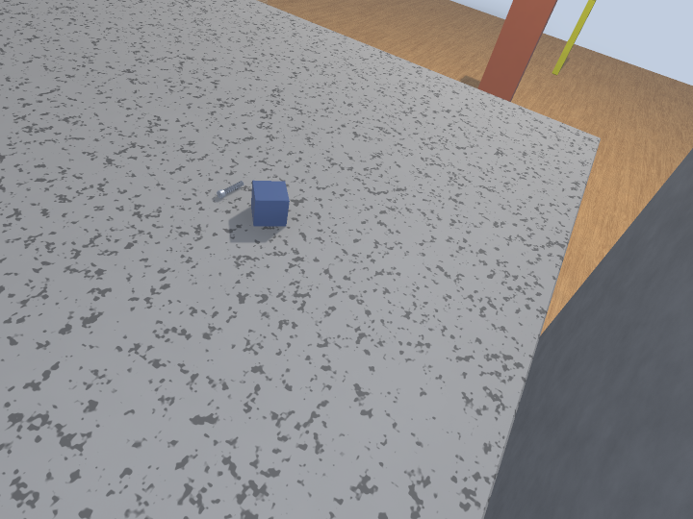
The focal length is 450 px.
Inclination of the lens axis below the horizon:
43 deg
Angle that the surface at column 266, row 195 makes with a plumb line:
89 deg
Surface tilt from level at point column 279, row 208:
90 deg
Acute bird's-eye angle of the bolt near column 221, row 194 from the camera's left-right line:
55 deg
